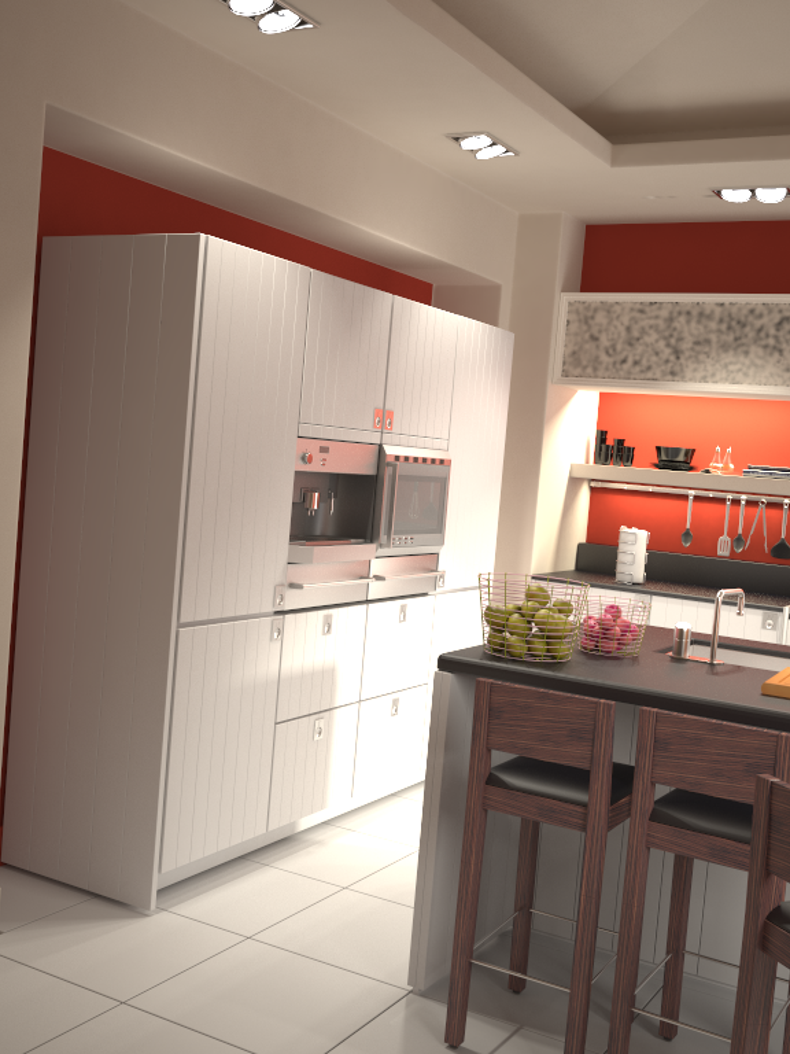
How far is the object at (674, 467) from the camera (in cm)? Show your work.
Edges: (655, 467), (692, 467)
True span ≈ 21.2 cm
Span in the image = 692 - 655 = 37 px
Focal length ≈ 1220 px
Distance from the camera = focal length * true span / span in the image = 1220 * 21.2 / 37 = 699.0 cm
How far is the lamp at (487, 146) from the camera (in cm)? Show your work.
Edges: (450, 137), (516, 154)
True span ≈ 30.3 cm
Span in the image = sqrt((516 - 450)^2 + (154 - 137)^2) = 68 px
Distance from the camera = focal length * true span / span in the image = 1220 * 30.3 / 68 = 543.6 cm
